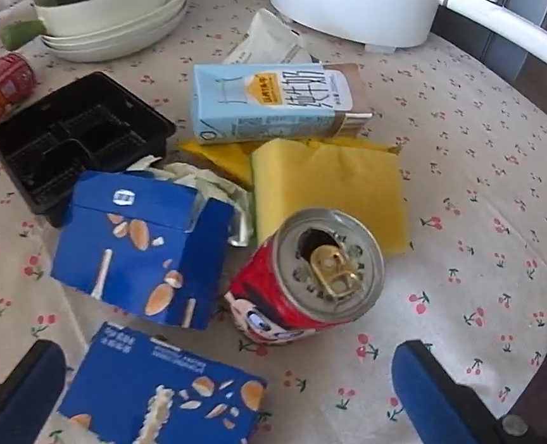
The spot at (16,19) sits 14.0 in from the camera.
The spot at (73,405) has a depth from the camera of 6.1 in.
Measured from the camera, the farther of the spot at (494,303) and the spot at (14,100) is the spot at (14,100).
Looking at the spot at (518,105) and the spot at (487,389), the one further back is the spot at (518,105).
